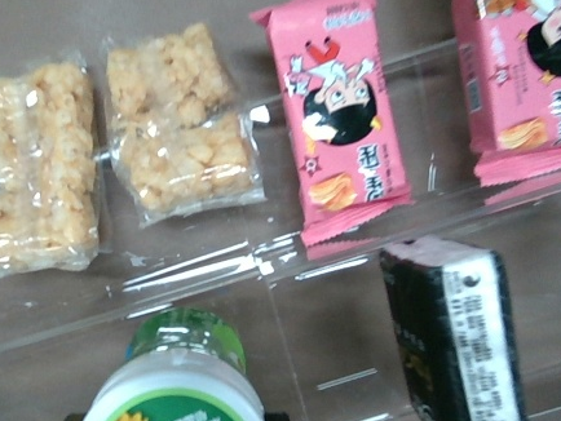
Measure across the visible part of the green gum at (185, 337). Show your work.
Real size ~ 4.4 cm
Endpoints: (136, 331), (241, 344)
Size in pixels = sqrt((241 - 136)**2 + (344 - 331)**2) = 106 px
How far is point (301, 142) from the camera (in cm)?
23.2
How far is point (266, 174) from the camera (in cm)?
29.6
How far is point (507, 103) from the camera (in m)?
0.229
